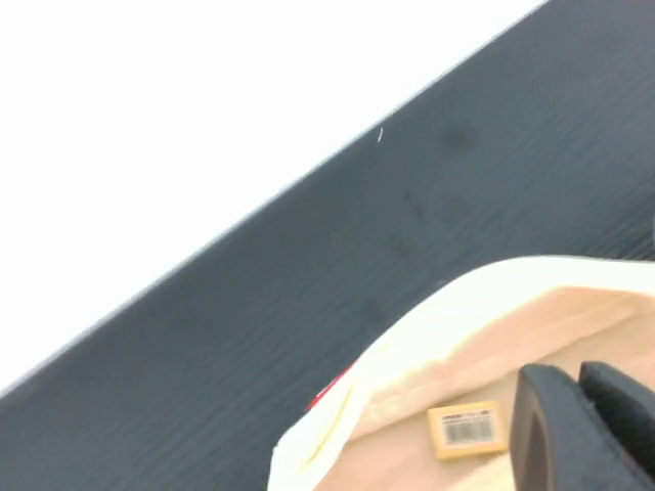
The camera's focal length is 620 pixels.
What's the depth of the spot at pixel (495,231) in this frame?
=> 33.1 cm
Which is closer to where the photo was taken from, the spot at pixel (61,80) or the spot at pixel (592,86)?
=> the spot at pixel (61,80)
Is the spot at pixel (139,116) farther from the camera than the spot at pixel (416,256), or is it the other way around?
=> the spot at pixel (416,256)
How far does the camera sit from the tan-yellow eraser at (468,428)?
=> 26.8 cm
